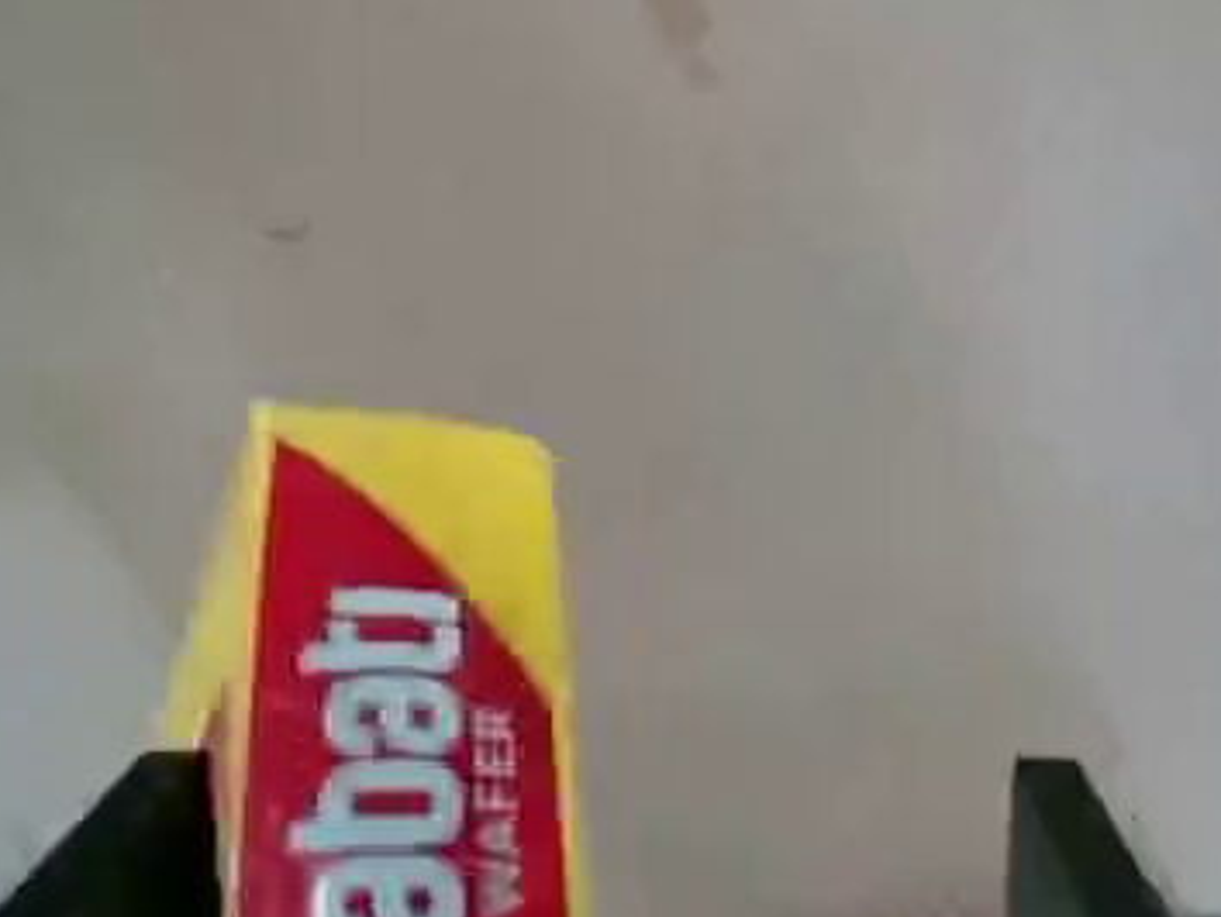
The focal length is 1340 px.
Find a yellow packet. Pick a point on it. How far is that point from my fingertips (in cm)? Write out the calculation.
Where the fingertips would meet: pixel (625, 777), depth ≈ 15.6 cm
Yellow packet: pixel (370, 684), depth ≈ 12.8 cm
Ahead = object depth − fingertip depth = 12.8 − 15.6 = -2.8 cm
Right of the fingertips ≈ -2.3 cm
Down from the fingertips ≈ -1.8 cm
Straight-line distance = √(ahead² + right² + down²) = √((-2.8)² + (-2.3)² + (-1.8)²) = 4.0 cm
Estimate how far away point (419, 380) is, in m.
0.640
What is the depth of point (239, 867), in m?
0.116
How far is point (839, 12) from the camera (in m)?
0.554
